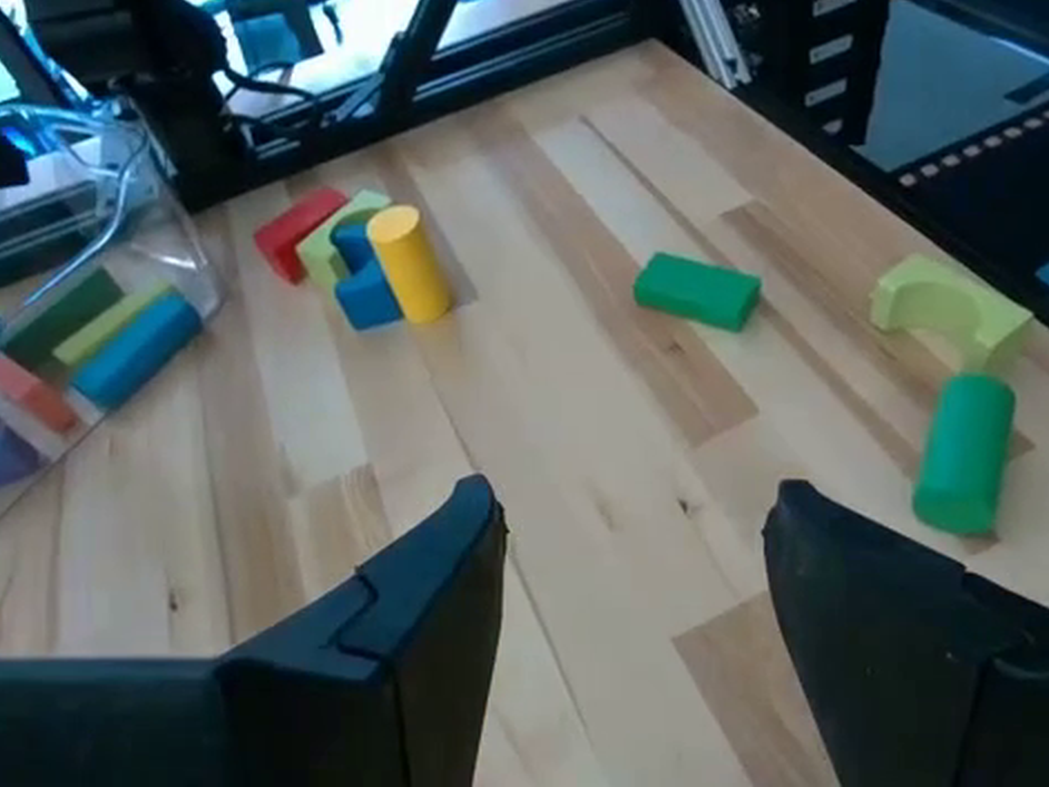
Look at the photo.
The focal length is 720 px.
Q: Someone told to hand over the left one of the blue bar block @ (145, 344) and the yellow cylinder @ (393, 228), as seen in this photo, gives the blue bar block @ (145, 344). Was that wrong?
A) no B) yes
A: A
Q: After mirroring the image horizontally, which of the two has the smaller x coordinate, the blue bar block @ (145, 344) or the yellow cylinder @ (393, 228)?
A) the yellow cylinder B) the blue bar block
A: A
